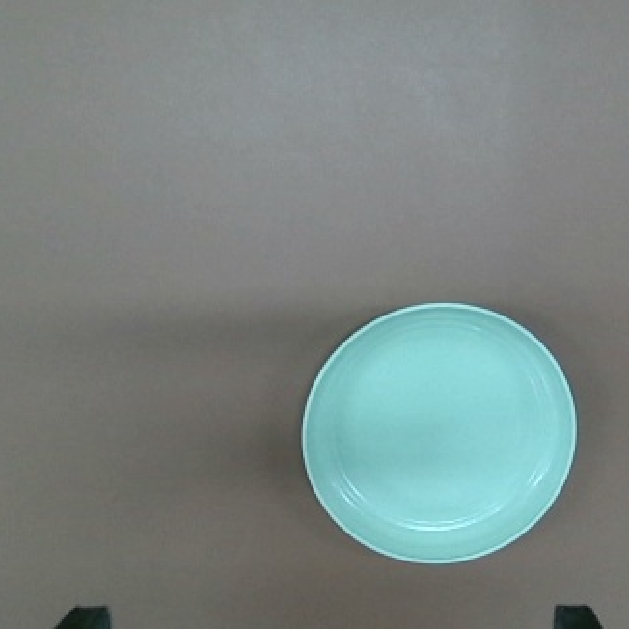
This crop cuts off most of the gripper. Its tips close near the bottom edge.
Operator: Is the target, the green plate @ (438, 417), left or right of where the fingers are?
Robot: The answer is right.
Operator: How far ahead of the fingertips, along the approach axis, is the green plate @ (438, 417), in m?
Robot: The green plate @ (438, 417) is 0.390m ahead.
